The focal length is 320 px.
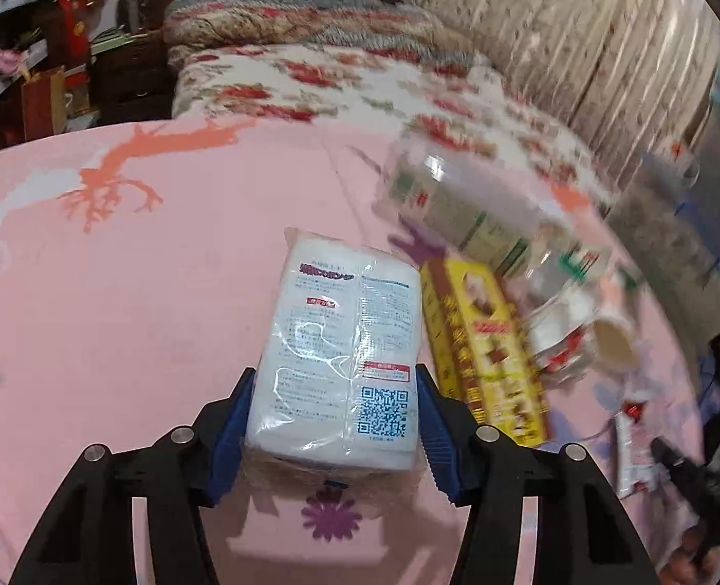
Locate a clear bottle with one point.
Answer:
(457, 203)

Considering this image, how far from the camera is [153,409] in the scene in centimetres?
11.6

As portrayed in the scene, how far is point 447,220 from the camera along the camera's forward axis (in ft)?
0.701

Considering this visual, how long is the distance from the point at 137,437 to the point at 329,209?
19.9 centimetres

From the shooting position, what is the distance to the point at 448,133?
0.613 meters

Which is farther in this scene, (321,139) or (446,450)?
(321,139)

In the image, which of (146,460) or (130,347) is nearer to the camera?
(146,460)

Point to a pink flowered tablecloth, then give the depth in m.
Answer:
(87, 313), 0.129 m

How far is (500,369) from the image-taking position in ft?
0.507

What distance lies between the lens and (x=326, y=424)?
9.4 cm

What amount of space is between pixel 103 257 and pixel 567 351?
0.308 metres

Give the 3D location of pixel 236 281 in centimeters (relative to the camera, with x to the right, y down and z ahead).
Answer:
(-7.1, -0.7, 17.3)

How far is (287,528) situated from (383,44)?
1.484 m

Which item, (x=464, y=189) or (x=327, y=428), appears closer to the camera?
(x=327, y=428)

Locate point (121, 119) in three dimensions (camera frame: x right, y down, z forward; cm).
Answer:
(-121.0, -91.9, 109.6)

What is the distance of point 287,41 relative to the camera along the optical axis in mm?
864

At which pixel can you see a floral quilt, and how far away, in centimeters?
[318, 81], 64.5 centimeters

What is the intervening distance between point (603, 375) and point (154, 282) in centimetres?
35.5

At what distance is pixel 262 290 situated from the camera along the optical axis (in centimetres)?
17.4

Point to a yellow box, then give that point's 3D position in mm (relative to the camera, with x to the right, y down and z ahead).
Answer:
(483, 348), at (67, 30, 160)

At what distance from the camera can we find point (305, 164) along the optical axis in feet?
0.880

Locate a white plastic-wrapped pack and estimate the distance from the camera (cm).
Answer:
(338, 344), 10.9 cm

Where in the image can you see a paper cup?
(611, 344)
